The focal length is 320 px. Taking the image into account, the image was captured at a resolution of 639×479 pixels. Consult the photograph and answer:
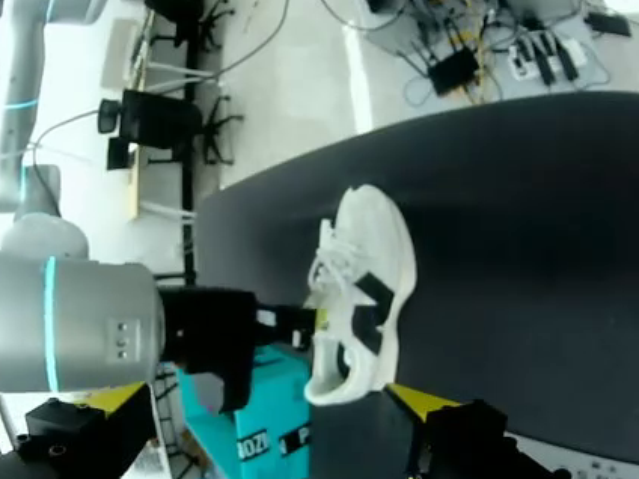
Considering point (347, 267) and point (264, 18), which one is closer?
point (347, 267)

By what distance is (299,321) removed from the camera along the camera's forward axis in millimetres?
292

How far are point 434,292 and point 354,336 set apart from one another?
0.371 ft

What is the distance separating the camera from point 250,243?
28.43 inches

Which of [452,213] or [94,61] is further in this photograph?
[94,61]

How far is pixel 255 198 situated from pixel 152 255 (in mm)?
2697

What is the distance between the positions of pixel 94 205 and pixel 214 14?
8.093 ft

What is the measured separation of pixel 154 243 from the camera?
292.4 cm

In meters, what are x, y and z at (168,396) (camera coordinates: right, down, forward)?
(-1.645, 1.748, 2.927)

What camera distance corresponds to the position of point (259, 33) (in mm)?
2134

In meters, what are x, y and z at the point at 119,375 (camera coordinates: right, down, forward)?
(-0.125, 0.086, 0.159)

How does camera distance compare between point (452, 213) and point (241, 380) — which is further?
point (452, 213)

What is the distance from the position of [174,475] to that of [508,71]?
422.7cm

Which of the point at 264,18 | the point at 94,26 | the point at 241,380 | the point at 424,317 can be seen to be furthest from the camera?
the point at 94,26

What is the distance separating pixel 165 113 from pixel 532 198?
7.798 ft

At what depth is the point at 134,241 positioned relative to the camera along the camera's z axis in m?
2.783

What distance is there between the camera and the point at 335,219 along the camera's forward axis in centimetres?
50.9

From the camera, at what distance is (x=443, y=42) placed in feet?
3.094

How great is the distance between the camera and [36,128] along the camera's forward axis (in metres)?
2.070

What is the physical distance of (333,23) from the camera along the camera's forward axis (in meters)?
1.536

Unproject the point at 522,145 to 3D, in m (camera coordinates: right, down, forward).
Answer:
(0.220, -0.104, 0.281)

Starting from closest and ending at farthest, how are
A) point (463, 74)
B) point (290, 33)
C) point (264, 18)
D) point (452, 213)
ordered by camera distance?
point (452, 213) → point (463, 74) → point (290, 33) → point (264, 18)

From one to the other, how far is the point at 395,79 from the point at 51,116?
3144 millimetres
